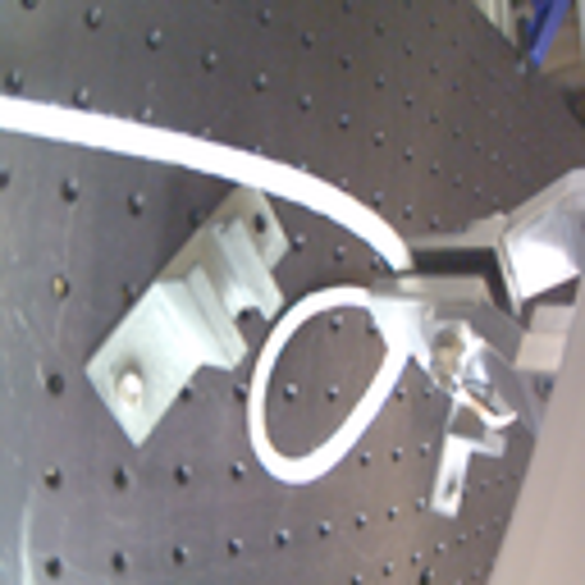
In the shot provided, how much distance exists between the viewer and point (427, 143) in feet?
0.89

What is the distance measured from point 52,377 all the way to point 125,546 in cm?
5.3

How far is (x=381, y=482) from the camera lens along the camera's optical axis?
24.4 centimetres

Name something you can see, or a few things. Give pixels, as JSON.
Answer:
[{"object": "cable", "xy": [317, 463]}]

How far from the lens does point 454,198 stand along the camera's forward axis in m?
0.29

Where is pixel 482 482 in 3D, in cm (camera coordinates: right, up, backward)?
(13.3, -9.6, -30.9)

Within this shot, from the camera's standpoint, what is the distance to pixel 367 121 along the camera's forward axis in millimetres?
240

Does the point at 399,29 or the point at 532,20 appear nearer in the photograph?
the point at 399,29

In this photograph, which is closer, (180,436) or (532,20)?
(180,436)

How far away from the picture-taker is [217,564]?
0.18m

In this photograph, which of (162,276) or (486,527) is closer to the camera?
(162,276)

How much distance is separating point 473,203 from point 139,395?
23.2cm

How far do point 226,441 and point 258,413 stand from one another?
0.01 meters

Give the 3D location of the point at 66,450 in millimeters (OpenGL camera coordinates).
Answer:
(-76, -39, -151)

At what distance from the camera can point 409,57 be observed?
0.26 m

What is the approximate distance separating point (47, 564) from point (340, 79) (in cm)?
20.3

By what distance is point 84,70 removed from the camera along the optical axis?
0.15 meters

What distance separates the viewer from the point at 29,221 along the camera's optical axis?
0.14 m
